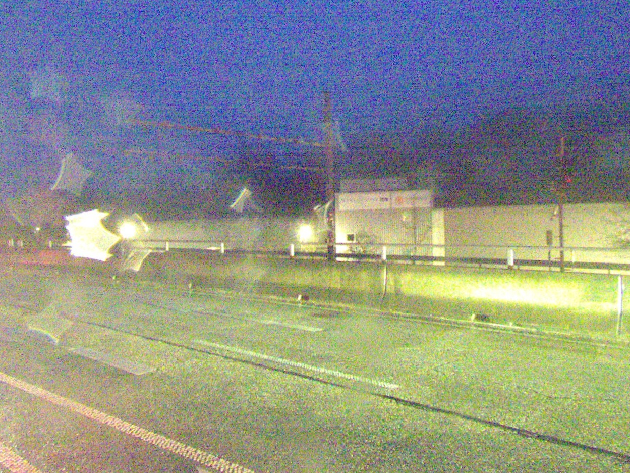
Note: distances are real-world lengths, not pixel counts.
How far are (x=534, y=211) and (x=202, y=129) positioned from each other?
31.6 meters

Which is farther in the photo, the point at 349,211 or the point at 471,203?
the point at 349,211

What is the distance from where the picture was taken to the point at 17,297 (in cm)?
1118

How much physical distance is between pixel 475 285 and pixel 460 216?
3714 cm

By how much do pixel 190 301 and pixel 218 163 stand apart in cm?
1363

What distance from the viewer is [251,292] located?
10904 mm

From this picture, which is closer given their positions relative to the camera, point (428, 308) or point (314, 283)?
point (428, 308)

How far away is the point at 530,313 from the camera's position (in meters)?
7.55

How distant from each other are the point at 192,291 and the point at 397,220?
40485mm

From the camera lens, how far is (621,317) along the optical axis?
6896mm

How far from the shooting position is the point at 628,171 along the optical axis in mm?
25730

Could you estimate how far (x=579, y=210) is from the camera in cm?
4305

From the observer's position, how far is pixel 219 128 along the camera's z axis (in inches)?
911

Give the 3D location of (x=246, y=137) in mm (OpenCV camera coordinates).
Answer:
(-3391, -4781, 24612)

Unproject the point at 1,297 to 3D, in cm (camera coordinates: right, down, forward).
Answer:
(-739, 139, 1138)

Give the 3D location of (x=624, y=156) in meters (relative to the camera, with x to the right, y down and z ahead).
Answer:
(15.41, -3.92, 26.28)

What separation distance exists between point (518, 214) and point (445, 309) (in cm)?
3836

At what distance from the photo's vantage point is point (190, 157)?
21.7 m

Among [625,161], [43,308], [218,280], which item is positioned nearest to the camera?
[43,308]

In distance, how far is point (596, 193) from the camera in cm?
4303

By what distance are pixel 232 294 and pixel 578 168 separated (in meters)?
10.00

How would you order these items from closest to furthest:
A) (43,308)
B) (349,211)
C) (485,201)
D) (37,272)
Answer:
(43,308), (37,272), (485,201), (349,211)

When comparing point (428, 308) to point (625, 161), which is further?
point (625, 161)
